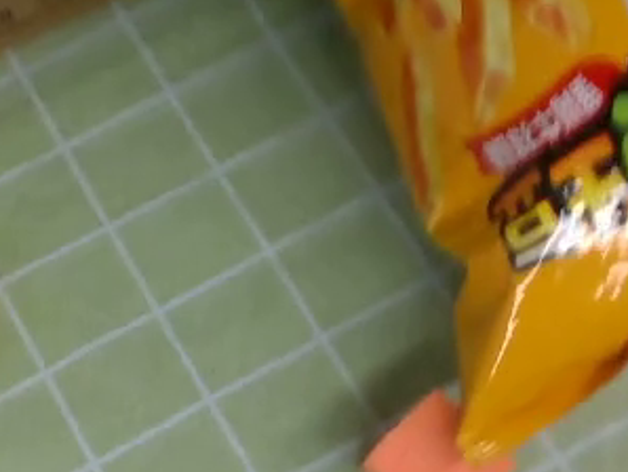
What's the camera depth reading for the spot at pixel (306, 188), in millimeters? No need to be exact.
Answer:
Roughly 496 mm
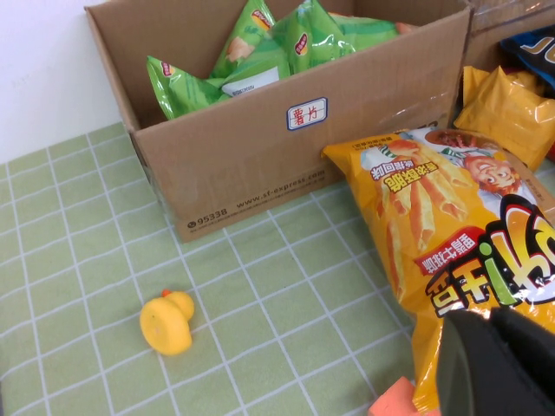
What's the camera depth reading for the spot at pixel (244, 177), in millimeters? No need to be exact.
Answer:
Roughly 476 mm
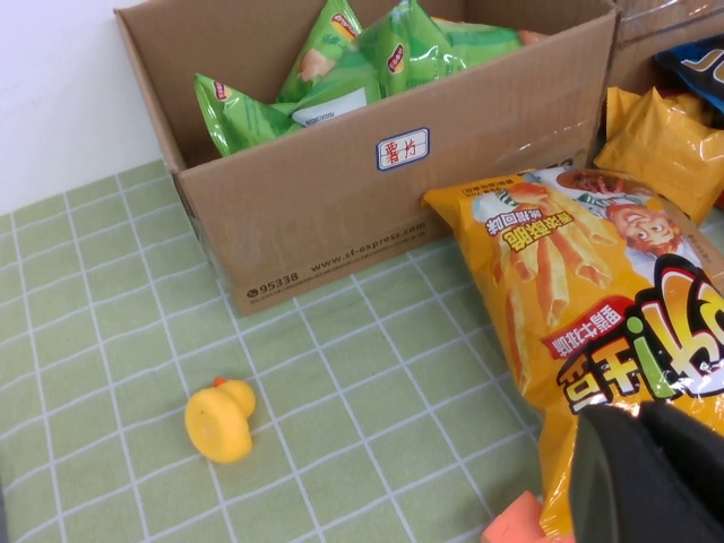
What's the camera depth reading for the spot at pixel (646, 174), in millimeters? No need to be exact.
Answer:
Roughly 532 mm
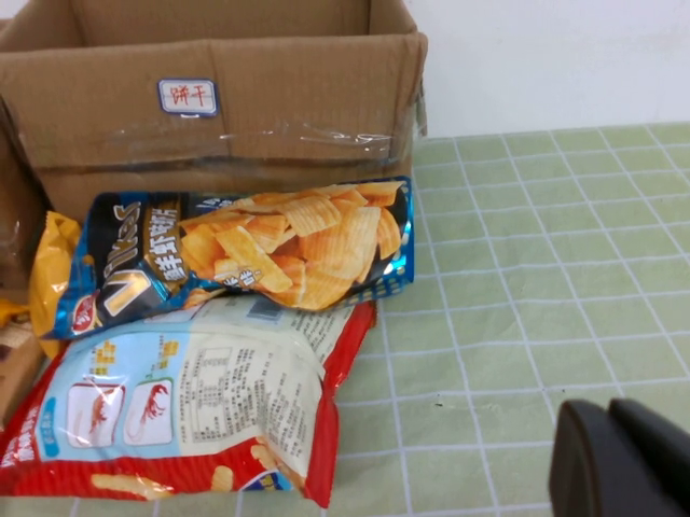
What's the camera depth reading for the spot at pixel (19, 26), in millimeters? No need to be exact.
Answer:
Roughly 482 mm
